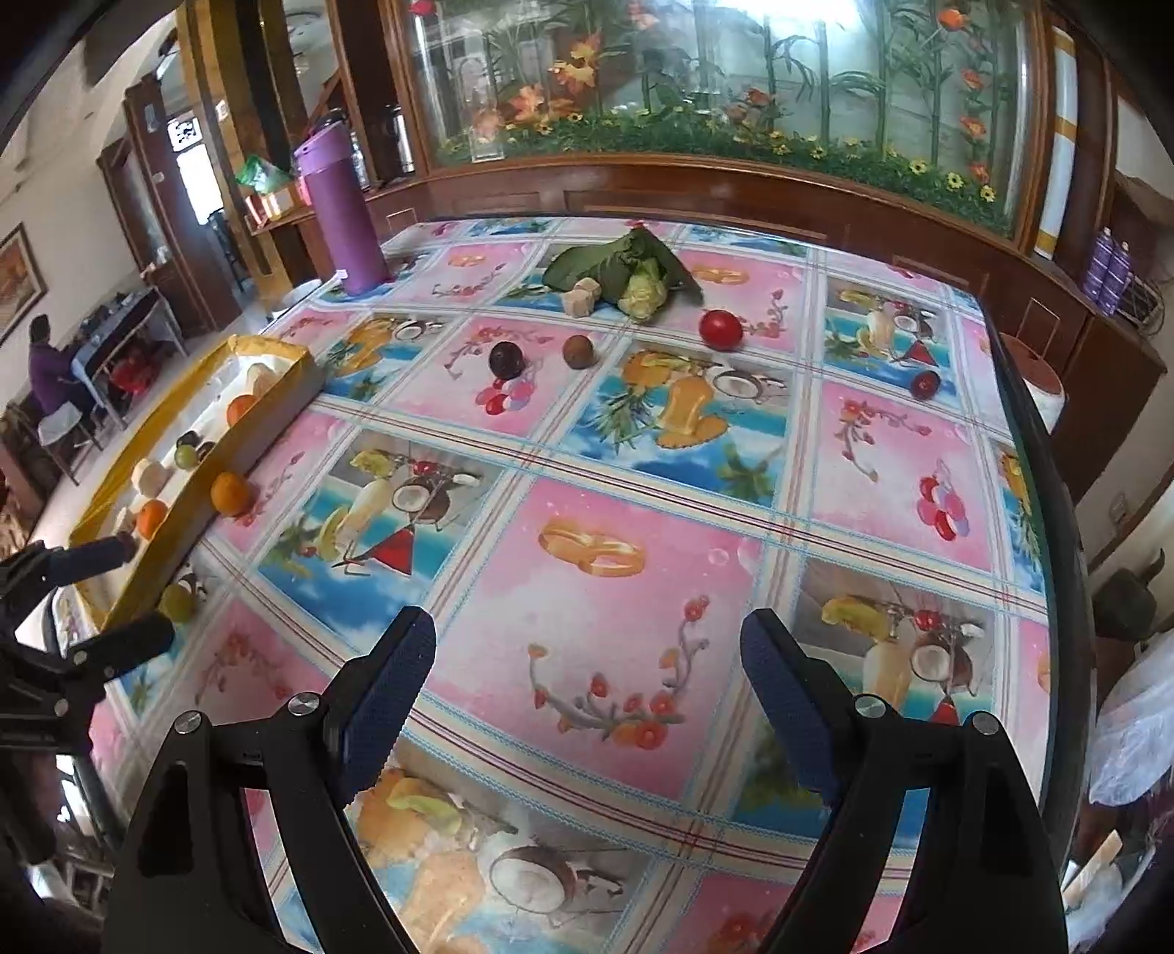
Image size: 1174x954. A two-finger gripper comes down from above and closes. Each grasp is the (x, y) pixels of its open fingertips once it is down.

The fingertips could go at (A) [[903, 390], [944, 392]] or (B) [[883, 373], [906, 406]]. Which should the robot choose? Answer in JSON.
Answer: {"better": "A", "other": "misses"}

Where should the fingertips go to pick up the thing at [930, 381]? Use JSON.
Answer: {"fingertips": [[912, 374], [935, 406]]}

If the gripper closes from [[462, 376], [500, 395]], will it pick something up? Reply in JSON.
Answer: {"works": false, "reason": "misses"}

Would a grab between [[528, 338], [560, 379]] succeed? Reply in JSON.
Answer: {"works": false, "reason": "misses"}

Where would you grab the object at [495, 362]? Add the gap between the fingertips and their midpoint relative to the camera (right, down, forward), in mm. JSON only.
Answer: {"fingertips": [[478, 372], [536, 365]], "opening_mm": 42, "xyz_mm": [-54, -85, 308]}

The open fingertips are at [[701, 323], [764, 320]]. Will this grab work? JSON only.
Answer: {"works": false, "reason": "misses"}

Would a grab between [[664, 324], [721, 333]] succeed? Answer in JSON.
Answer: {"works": false, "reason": "finger_hits_object"}

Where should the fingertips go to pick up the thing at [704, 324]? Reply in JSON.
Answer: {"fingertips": [[690, 335], [748, 343]]}

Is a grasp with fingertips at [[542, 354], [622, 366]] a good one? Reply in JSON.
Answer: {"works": true}

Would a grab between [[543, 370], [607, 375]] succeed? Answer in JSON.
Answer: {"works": false, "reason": "slips"}

